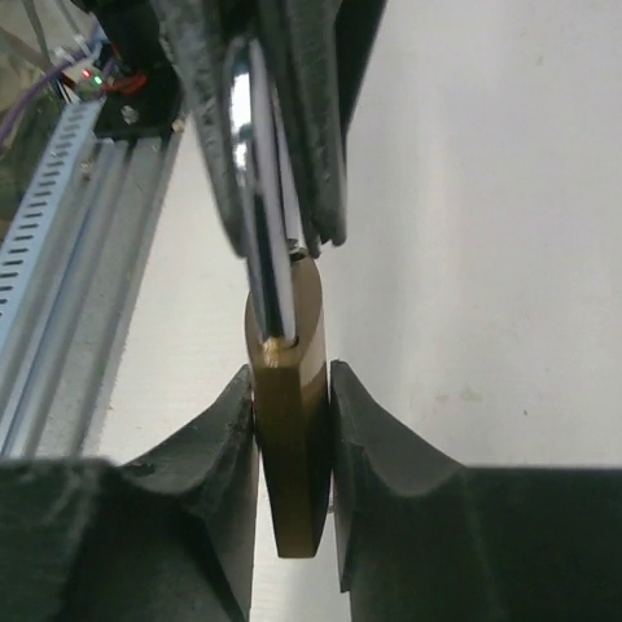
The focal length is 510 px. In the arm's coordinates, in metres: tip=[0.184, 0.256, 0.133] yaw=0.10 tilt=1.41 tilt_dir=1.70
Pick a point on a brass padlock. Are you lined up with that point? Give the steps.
Brass padlock: at (294, 439)
Spot straight below the gripper: (344, 469)
Offset right in the picture: about 0.006 m (measured in the arm's xy plane; from this camera angle, the point appears left of the landing spot)
Offset up in the picture: about -0.029 m (measured in the arm's xy plane; from this camera angle, the point appears above the landing spot)
Picture right, in the arm's axes = (cos(yaw), sin(yaw)) = (cos(0.10), sin(0.10)) = (0.995, 0.100)
Picture up, in the arm's axes = (-sin(yaw), cos(yaw)) = (-0.100, 0.995)
Move = offset right * picture right + offset up * picture up = 0.006 * (0.995, 0.100) + (-0.029) * (-0.100, 0.995) = (0.009, -0.028) m
Target = tip + move = (0.184, 0.256) + (0.009, -0.028) = (0.193, 0.228) m
Length of the move = sqrt(0.009^2 + (-0.028)^2) = 0.029 m
Lined up (within 0.02 m)? 0.029 >= 0.02, so no
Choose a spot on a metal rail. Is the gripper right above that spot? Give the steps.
Metal rail: at (27, 381)
Spot straight below the gripper: (344, 469)
Offset right in the picture: about -0.199 m
Offset up in the picture: about 0.062 m
Picture right, in the arm's axes = (cos(yaw), sin(yaw)) = (cos(0.10), sin(0.10)) = (0.995, 0.100)
Picture up, in the arm's axes = (-sin(yaw), cos(yaw)) = (-0.100, 0.995)
Move = offset right * picture right + offset up * picture up = -0.199 * (0.995, 0.100) + 0.062 * (-0.100, 0.995) = (-0.204, 0.042) m
Target = tip + move = (0.184, 0.256) + (-0.204, 0.042) = (-0.020, 0.298) m
Length of the move = sqrt((-0.204)^2 + 0.042^2) = 0.208 m
Lined up (within 0.02 m)? 0.208 >= 0.02, so no
